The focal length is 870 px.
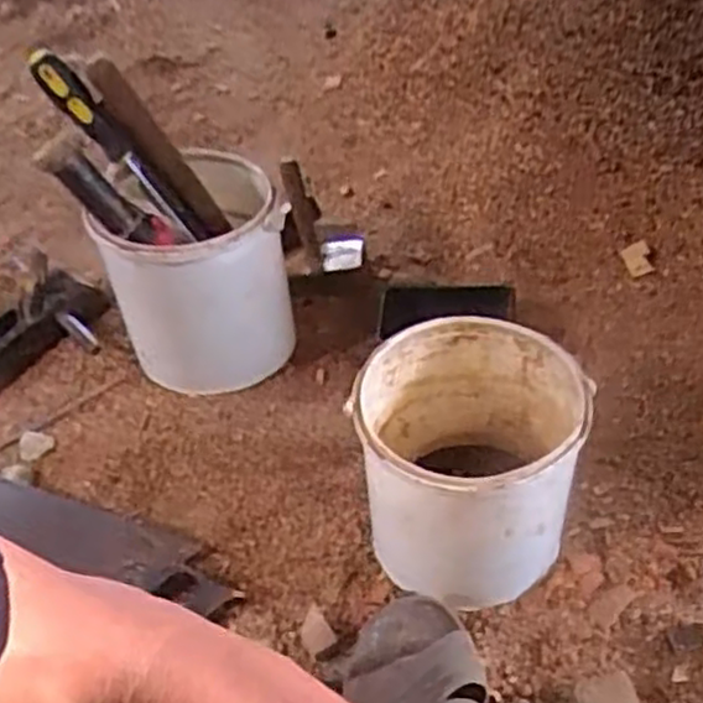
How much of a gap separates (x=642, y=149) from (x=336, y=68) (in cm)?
57.8

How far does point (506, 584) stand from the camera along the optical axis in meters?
0.72

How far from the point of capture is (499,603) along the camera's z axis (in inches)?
28.60

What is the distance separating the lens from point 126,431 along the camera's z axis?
93.9cm

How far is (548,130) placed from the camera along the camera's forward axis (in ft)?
3.68

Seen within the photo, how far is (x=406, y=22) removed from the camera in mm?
1494

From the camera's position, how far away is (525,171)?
1.11 meters

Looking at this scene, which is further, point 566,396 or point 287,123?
point 287,123

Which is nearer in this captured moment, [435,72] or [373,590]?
[373,590]

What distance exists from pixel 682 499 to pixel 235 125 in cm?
91.7

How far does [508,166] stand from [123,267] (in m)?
0.51

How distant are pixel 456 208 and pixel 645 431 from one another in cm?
40.4

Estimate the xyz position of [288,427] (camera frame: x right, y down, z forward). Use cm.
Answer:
(-6.4, 8.0, 91.5)

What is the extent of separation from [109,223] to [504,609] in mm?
500

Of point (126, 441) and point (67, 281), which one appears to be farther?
point (67, 281)

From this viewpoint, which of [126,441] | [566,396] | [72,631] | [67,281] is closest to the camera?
[72,631]

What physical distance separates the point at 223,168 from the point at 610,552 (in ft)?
1.82

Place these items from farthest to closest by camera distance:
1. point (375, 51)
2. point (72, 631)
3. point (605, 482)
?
point (375, 51) → point (605, 482) → point (72, 631)

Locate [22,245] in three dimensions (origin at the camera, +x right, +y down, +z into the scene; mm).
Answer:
(-422, -132, 1222)

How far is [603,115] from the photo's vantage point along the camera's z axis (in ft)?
3.62

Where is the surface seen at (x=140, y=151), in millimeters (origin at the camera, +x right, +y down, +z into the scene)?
(-200, -189, 904)

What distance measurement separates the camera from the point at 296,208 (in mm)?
1065

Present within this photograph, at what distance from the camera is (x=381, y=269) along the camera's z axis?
1.11m
